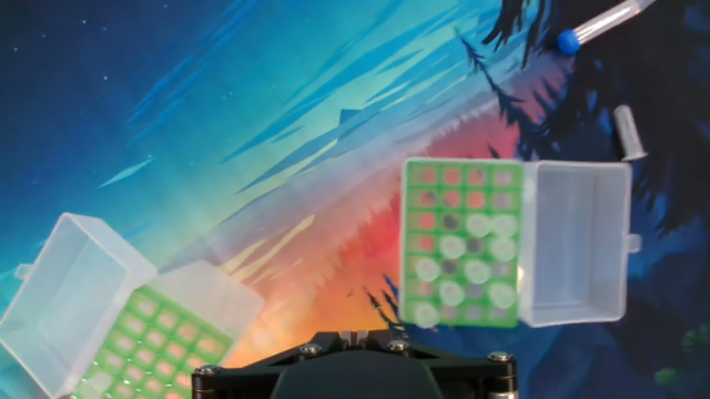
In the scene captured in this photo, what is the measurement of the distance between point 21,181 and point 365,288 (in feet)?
1.220

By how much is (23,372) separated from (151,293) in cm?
26.8

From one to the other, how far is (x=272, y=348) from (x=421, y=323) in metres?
0.217

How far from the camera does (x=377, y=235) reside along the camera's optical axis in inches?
20.01

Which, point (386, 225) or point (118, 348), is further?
point (386, 225)

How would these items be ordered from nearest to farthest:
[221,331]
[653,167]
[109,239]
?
[221,331] → [109,239] → [653,167]

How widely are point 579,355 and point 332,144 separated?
12.95 inches

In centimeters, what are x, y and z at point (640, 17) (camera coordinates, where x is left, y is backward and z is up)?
(-26.9, -48.0, 18.2)

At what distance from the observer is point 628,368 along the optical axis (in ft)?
1.669

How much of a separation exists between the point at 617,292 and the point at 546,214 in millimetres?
90

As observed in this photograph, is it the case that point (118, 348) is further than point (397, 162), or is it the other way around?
point (397, 162)

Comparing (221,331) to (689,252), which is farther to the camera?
(689,252)

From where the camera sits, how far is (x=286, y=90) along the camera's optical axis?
1.642ft

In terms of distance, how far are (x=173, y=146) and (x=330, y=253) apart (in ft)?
0.630

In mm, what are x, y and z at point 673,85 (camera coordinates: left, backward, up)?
(-304, -485, 117)

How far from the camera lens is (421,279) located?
1.219 ft

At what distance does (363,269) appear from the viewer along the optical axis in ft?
1.679

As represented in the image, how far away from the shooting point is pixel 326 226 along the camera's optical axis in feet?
1.673

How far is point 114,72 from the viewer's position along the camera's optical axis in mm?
506

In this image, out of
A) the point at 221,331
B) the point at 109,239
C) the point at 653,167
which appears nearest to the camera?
the point at 221,331

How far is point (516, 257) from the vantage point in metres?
0.363

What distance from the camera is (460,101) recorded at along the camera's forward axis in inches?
19.46

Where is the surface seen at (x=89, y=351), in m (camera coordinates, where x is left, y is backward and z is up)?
(0.211, -0.392, -0.113)
